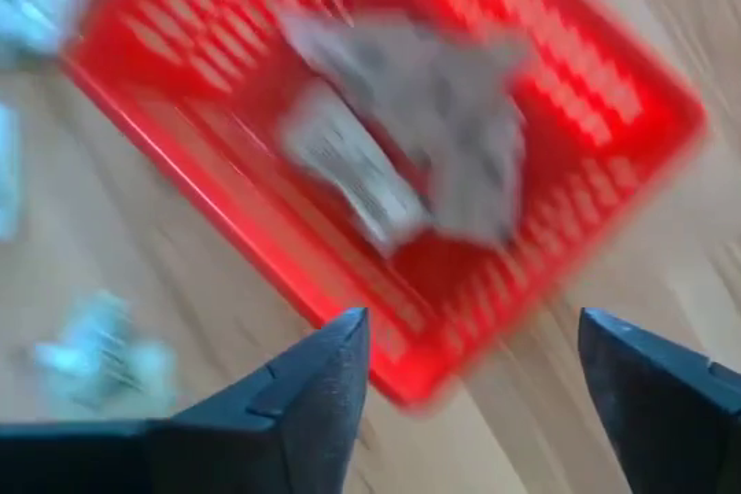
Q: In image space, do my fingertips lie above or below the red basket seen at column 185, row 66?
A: below
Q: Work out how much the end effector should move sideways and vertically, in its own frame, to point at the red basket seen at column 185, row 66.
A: 10.2 centimeters left and 6.1 centimeters up
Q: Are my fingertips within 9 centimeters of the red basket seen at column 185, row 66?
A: no
